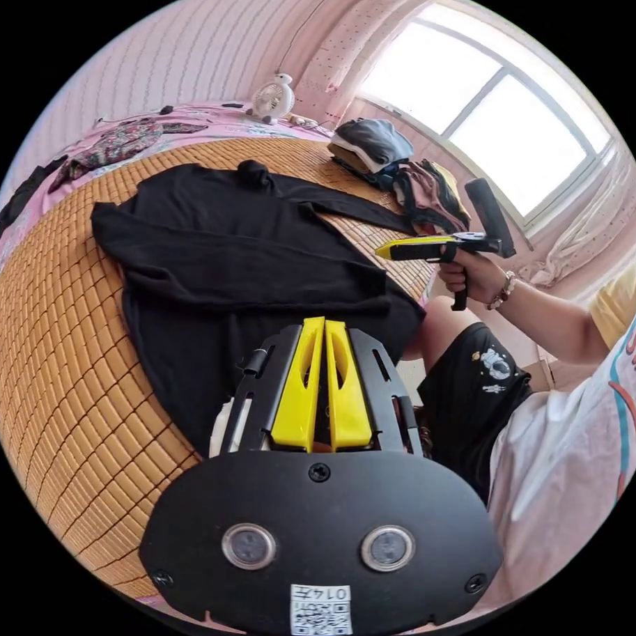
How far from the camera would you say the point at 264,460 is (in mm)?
48

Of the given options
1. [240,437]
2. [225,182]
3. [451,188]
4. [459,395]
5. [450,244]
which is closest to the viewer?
[240,437]

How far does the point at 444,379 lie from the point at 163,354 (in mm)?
472

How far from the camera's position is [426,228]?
26.56 inches

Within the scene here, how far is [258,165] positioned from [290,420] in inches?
20.82

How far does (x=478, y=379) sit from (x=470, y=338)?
0.094 meters

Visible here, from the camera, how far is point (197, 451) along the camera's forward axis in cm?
16.2

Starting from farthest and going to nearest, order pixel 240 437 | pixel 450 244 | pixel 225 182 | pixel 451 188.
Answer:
pixel 451 188 → pixel 225 182 → pixel 450 244 → pixel 240 437

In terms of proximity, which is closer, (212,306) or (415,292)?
(212,306)

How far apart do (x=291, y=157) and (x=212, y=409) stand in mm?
793

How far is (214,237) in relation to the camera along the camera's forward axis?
0.294 meters

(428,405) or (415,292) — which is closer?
(428,405)

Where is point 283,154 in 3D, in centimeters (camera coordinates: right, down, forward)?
(-13.2, -60.2, 56.9)

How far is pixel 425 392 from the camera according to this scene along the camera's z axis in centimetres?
36.5

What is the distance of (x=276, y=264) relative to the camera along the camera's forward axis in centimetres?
31.2

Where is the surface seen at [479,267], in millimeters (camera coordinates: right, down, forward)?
(231, -73, 218)

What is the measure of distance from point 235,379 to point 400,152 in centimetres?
88.2

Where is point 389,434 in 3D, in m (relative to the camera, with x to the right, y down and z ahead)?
(0.025, 0.041, 0.059)

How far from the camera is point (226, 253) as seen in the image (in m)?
0.284

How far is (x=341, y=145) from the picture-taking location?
56.9 centimetres

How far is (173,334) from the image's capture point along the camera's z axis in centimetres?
20.8

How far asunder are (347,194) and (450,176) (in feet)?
1.965

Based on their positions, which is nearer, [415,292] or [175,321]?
[175,321]
